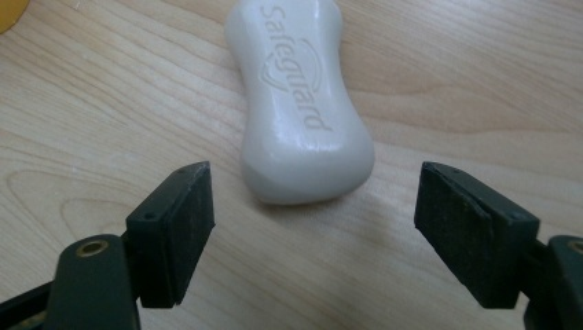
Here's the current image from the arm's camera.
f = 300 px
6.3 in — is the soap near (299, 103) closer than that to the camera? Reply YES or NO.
YES
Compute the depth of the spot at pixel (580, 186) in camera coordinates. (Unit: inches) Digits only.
5.0
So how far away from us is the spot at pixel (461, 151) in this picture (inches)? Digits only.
5.2
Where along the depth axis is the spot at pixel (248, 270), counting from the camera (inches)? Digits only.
4.8
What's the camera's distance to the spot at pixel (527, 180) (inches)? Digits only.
5.1
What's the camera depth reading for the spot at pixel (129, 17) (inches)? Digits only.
6.1
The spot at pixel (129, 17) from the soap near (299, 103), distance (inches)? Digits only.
4.4
